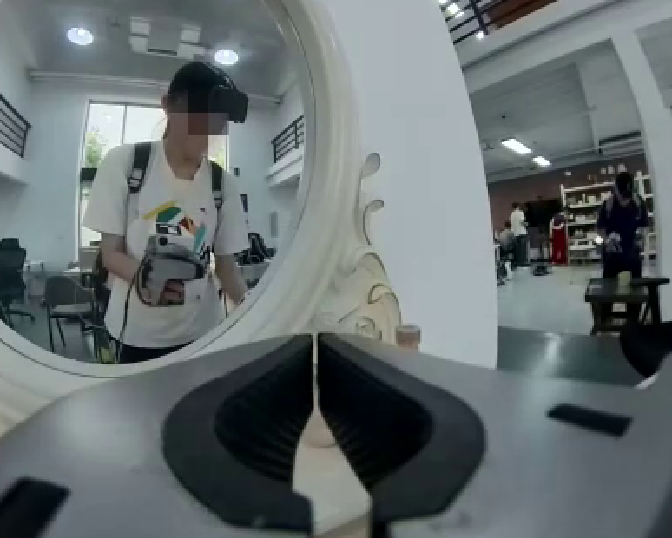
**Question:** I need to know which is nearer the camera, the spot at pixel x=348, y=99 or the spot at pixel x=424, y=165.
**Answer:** spot at pixel x=348, y=99

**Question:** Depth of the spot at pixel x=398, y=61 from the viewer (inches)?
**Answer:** 15.7

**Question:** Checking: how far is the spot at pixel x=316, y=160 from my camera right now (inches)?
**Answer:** 11.2

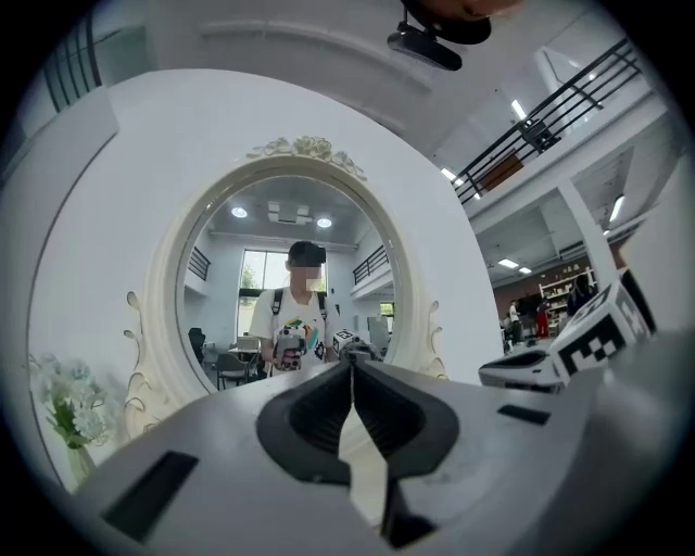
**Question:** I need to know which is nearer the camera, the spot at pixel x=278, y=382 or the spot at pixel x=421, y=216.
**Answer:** spot at pixel x=278, y=382

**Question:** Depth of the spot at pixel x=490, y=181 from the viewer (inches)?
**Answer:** 77.1

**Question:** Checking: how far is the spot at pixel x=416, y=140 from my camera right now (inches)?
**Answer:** 126.1

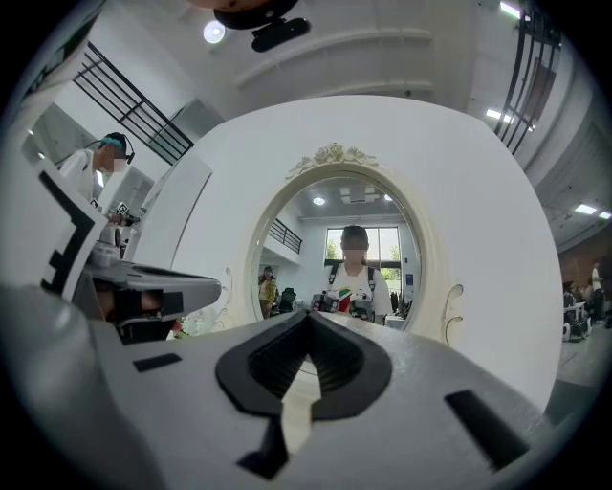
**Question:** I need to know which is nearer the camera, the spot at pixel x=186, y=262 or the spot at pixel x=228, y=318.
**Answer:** spot at pixel x=228, y=318

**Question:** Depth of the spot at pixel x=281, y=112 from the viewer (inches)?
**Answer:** 34.0

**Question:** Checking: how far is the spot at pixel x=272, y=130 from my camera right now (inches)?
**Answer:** 29.8

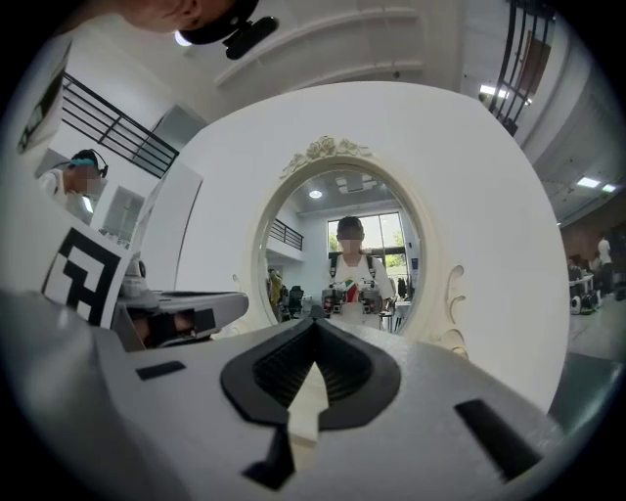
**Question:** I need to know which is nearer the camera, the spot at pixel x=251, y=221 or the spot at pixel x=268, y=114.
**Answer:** spot at pixel x=251, y=221

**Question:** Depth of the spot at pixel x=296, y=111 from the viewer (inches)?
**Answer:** 24.6

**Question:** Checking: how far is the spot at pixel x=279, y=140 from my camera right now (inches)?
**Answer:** 22.7

